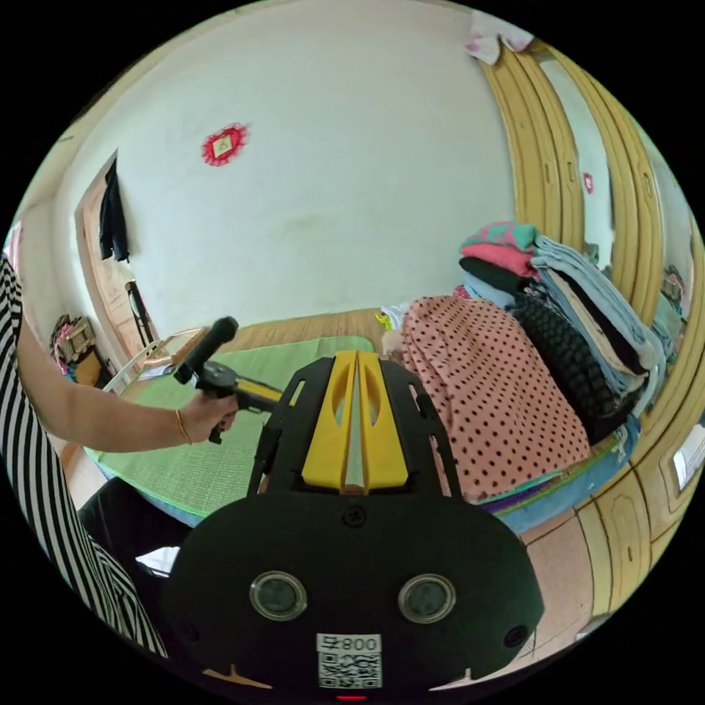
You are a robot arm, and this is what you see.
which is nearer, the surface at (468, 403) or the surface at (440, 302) The surface at (468, 403).
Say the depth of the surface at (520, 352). 31.9 cm.
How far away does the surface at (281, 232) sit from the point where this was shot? 87.0 cm.
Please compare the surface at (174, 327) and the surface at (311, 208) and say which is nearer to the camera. The surface at (311, 208).
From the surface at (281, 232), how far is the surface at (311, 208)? 18.9 cm.
